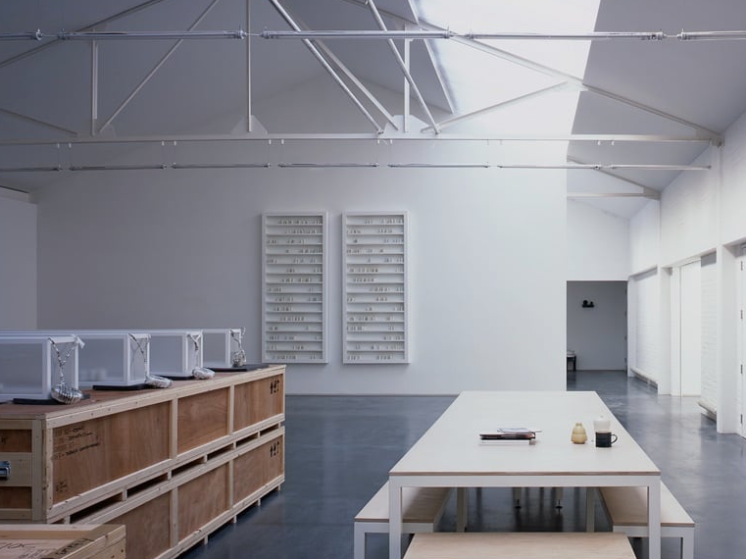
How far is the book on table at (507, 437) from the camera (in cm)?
330.1
